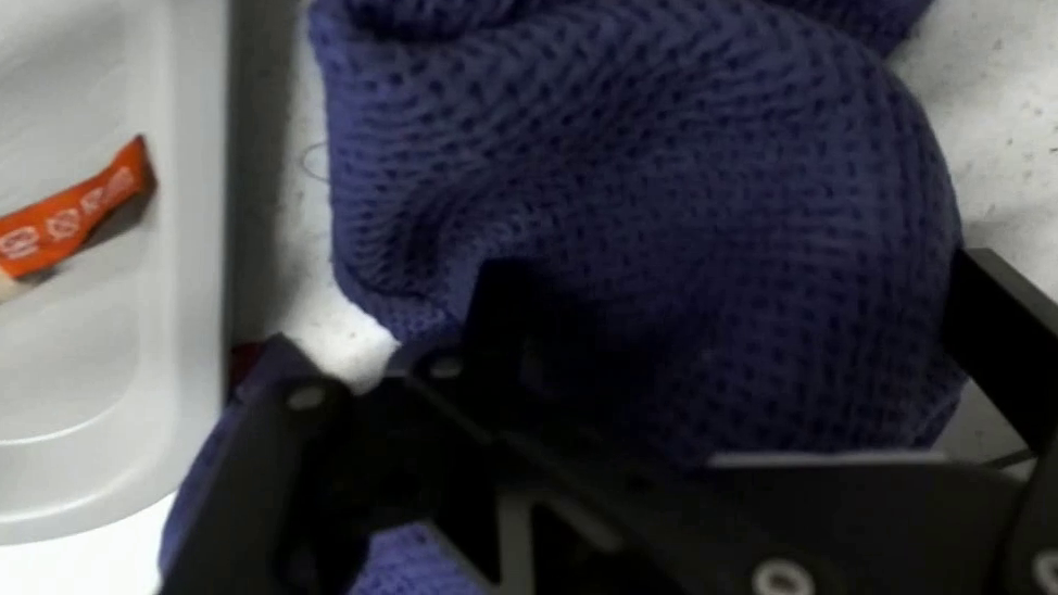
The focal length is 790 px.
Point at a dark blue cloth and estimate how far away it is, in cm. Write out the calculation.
Location: (624, 115)
Edges: (330, 178), (928, 128)
Size in pixels = √((928 − 330)² + (178 − 128)²) = 600 px
Physical size ≈ 10.5 cm
Distance from the camera = focal length × physical size ÷ size in pixels = 790 × 10.5 ÷ 600 = 13.8 cm
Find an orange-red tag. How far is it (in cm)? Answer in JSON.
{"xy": [29, 240], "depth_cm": 15.3}
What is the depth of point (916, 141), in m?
0.134
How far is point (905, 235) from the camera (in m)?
0.132
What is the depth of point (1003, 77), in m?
0.175
